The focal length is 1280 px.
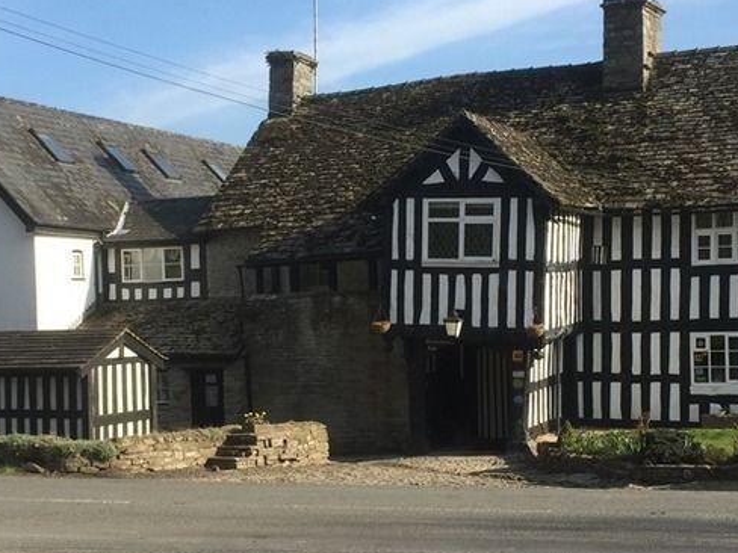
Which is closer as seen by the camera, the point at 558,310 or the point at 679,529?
the point at 679,529

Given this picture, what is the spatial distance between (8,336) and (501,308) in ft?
33.8

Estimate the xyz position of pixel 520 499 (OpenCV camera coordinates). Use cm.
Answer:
(200, 294, 1687)

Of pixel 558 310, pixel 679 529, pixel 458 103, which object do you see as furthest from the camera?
pixel 458 103

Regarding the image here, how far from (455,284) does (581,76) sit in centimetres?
773

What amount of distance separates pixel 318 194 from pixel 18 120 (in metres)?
9.06

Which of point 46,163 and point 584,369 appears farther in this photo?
point 46,163

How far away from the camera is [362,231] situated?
2730 centimetres

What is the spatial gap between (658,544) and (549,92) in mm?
19050

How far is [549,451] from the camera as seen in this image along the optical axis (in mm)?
21478

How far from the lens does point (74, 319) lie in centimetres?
3056

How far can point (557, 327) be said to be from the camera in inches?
977

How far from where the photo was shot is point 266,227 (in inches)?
1140

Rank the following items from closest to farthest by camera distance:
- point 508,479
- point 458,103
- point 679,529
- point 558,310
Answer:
point 679,529, point 508,479, point 558,310, point 458,103

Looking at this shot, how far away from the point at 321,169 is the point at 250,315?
13.8 feet

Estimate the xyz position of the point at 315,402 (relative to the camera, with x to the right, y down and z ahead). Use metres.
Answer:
(-1.13, 2.67, 27.03)

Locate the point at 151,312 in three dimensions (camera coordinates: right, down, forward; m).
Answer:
(-5.09, 0.84, 30.10)

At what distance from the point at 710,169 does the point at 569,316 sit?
4.04m

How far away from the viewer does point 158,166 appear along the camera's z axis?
121ft

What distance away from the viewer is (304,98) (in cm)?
3324

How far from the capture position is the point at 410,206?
25.0m

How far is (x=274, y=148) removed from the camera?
103 feet
